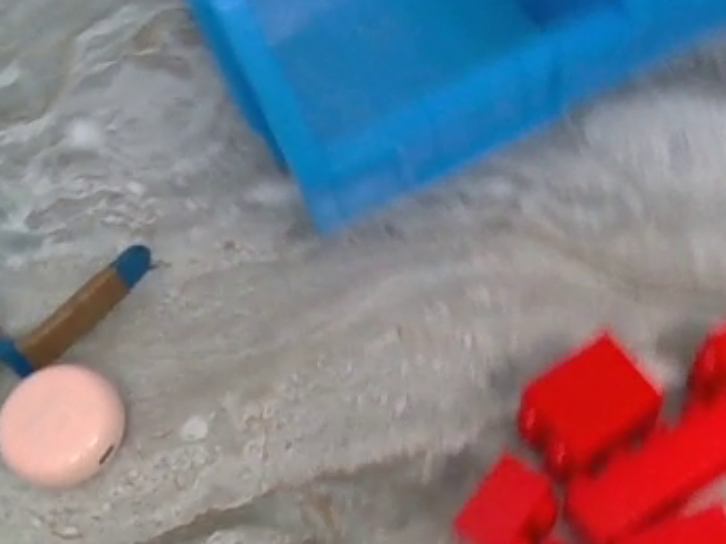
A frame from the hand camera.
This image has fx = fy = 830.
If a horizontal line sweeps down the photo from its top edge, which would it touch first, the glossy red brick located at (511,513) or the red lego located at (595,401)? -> the red lego
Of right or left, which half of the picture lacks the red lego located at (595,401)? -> left
